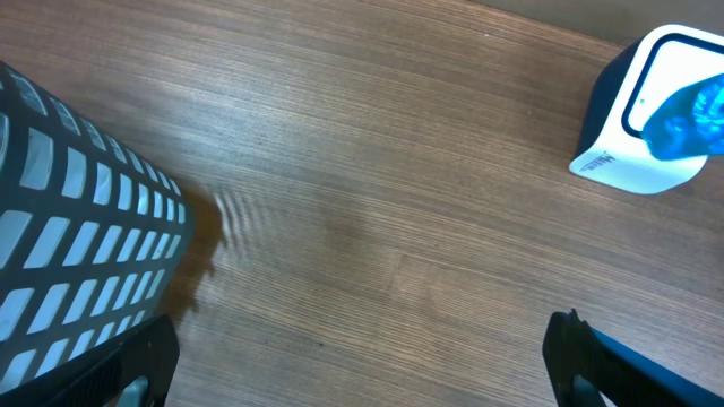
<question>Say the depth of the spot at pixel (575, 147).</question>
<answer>37.1 centimeters</answer>
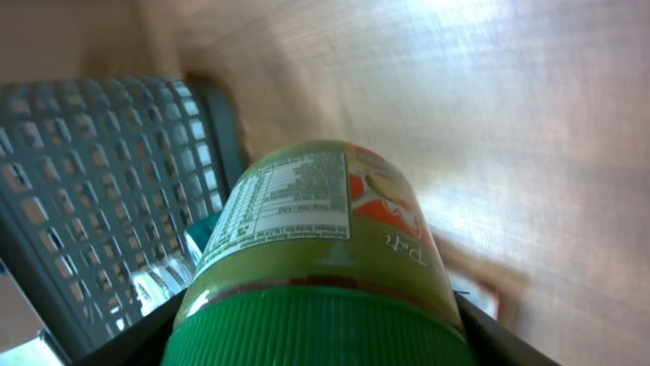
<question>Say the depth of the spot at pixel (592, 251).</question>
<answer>15.3 centimeters</answer>
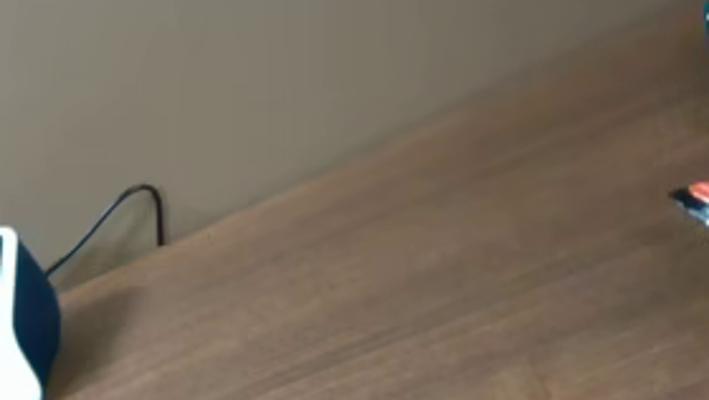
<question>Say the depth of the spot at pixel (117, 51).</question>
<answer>58.2 centimeters</answer>
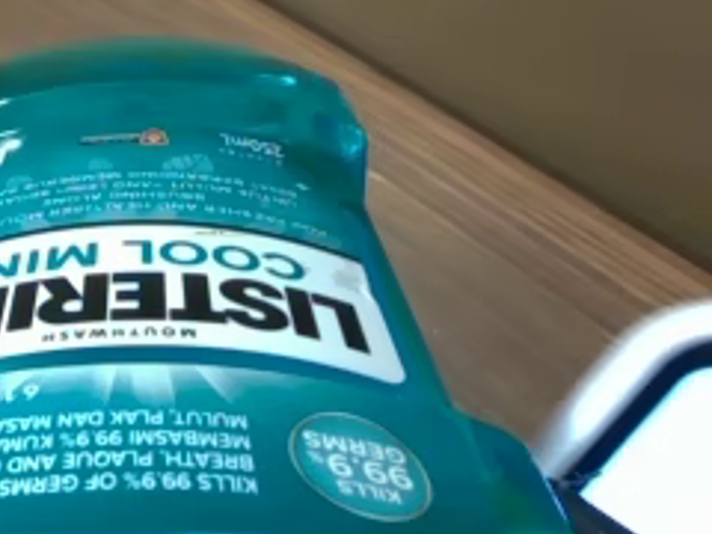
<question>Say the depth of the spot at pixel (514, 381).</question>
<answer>29.4 centimeters</answer>
